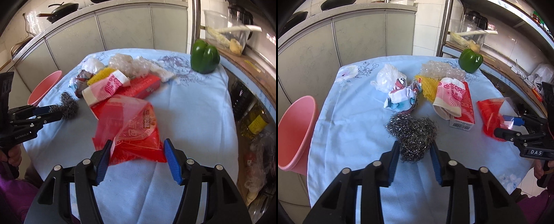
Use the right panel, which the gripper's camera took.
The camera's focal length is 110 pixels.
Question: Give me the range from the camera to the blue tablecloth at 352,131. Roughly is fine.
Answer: about 15 cm

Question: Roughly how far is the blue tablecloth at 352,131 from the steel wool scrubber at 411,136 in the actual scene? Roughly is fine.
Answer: about 10 cm

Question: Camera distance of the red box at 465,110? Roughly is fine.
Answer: about 17 cm

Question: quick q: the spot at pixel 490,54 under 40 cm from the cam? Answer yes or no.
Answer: no

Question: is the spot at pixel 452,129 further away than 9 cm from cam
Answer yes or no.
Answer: yes

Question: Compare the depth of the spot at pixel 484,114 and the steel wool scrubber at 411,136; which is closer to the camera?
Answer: the steel wool scrubber at 411,136

